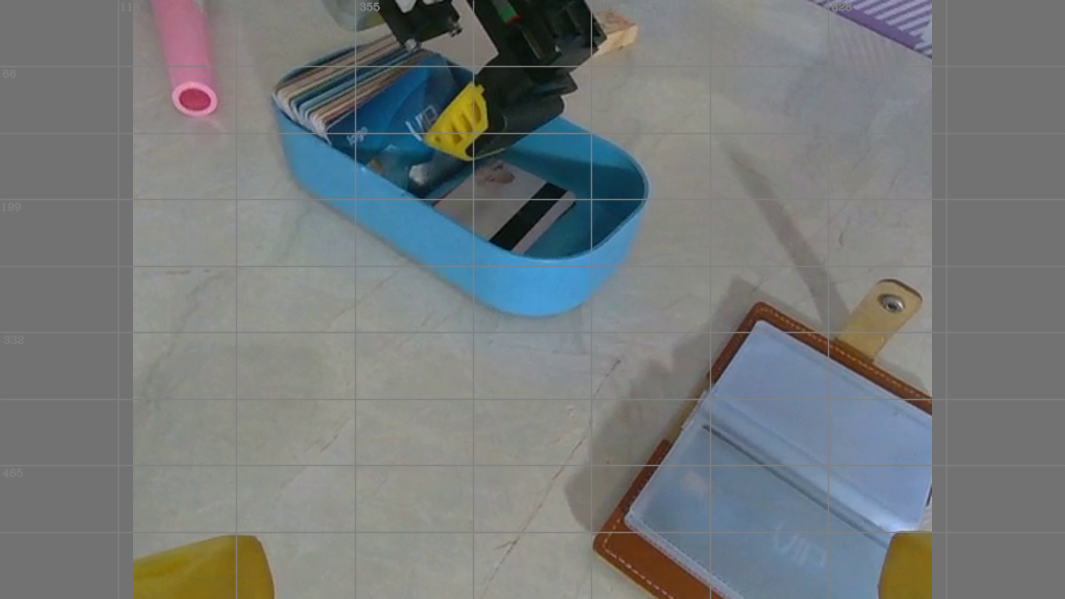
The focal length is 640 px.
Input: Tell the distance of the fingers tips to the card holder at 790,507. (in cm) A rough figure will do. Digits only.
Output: 18
